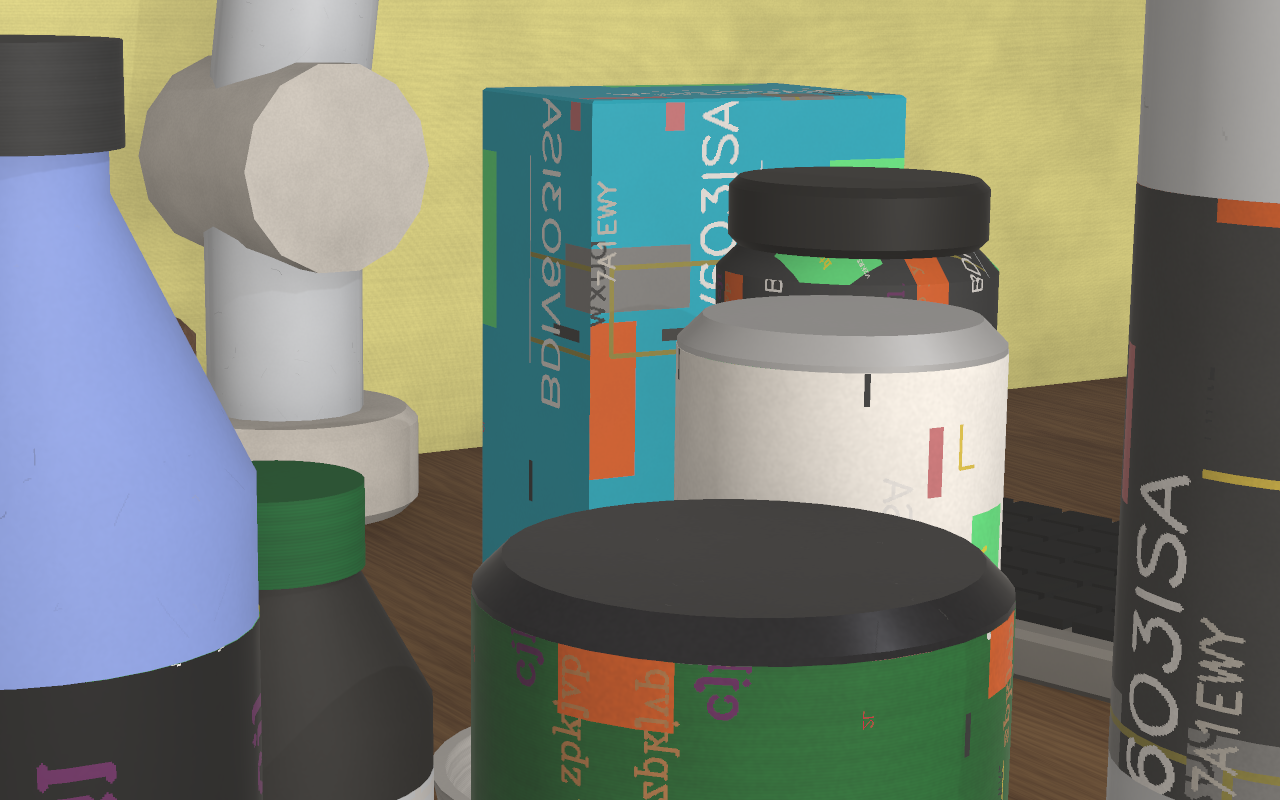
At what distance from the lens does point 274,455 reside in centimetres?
78.7

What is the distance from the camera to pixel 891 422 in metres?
0.357

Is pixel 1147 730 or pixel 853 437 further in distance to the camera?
pixel 1147 730

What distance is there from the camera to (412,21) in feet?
2.936

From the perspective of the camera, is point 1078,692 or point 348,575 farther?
point 1078,692

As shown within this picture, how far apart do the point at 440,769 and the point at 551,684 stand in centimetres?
19.1

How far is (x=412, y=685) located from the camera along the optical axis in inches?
14.14

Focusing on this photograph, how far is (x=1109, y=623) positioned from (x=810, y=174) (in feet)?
0.574

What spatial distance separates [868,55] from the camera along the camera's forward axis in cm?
101.1

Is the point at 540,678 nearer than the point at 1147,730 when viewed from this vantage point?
Yes

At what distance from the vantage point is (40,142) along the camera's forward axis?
10.86 inches

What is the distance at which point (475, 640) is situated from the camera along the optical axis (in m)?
0.317

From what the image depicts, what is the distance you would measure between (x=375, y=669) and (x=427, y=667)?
11.65 inches

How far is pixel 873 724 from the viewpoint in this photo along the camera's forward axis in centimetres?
29.3

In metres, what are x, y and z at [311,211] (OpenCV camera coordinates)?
(-0.108, -0.062, 0.782)

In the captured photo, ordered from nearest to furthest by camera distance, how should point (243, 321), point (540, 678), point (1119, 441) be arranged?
point (540, 678) → point (243, 321) → point (1119, 441)

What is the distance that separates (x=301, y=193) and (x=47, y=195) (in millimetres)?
502

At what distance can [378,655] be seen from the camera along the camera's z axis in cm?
35.4

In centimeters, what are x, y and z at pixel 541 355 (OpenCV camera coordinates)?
(-2.5, -1.1, 60.4)

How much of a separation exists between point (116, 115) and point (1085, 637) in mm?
403

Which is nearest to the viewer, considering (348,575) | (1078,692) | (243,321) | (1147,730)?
(348,575)

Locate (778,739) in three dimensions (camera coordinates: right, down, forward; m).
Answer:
(0.017, 0.041, 0.291)

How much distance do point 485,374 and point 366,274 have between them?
0.277 m
